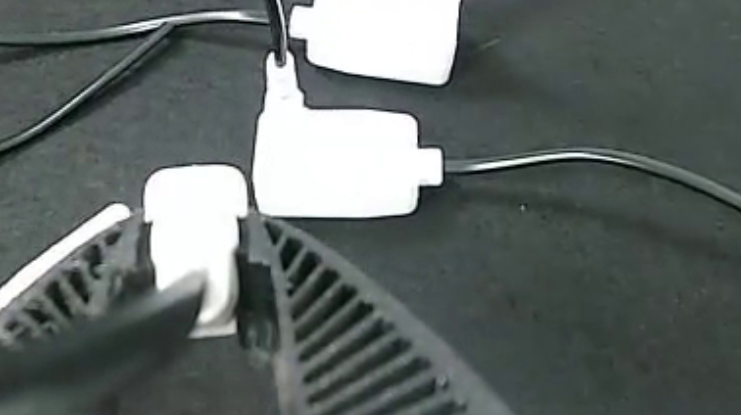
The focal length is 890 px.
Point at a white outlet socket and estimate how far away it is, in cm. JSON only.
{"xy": [340, 161], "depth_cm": 25.7}
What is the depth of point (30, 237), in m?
0.276
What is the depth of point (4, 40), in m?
0.321
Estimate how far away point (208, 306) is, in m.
0.124
